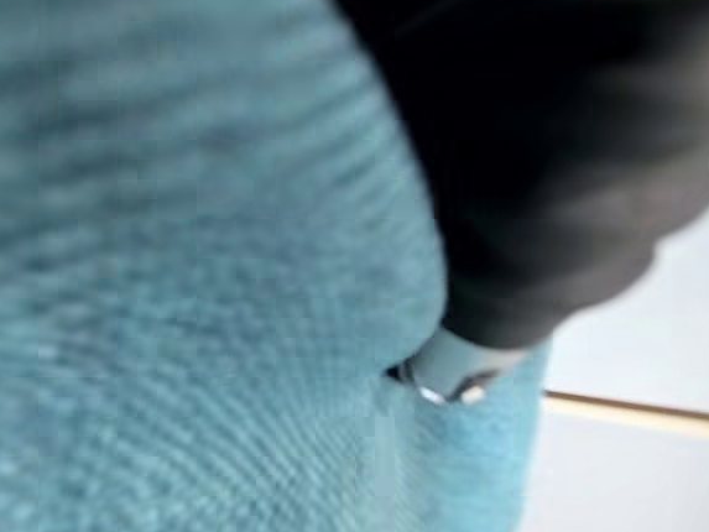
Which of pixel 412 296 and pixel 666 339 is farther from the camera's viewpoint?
pixel 666 339

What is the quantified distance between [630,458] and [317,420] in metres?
0.781

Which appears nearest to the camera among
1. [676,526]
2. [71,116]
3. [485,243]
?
[71,116]

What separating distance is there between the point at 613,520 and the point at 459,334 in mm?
819

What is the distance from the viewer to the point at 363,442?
0.246ft

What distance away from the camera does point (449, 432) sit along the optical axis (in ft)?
0.359

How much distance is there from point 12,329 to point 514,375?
0.353 feet

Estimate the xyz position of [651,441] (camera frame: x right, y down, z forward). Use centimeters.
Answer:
(48.4, 28.6, 59.9)

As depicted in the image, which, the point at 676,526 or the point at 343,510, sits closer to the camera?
the point at 343,510

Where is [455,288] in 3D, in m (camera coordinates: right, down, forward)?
(0.019, 0.004, 0.071)

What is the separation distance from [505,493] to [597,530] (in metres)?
0.758

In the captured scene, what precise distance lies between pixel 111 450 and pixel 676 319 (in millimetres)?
781

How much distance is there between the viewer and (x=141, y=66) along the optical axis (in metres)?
0.042

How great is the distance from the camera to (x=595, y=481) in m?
0.635

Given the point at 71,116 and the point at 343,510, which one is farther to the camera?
the point at 343,510

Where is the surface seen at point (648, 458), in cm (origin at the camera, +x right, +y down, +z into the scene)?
(48.5, 31.7, 60.1)

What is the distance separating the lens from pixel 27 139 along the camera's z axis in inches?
1.58

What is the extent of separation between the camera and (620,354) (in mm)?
638

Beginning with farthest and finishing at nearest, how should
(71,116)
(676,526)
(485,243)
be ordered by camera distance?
(676,526) > (485,243) > (71,116)

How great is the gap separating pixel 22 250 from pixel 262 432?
3.4cm

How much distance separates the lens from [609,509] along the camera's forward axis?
62.9 centimetres

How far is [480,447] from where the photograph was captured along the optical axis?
0.113 metres

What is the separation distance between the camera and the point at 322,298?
0.183 feet
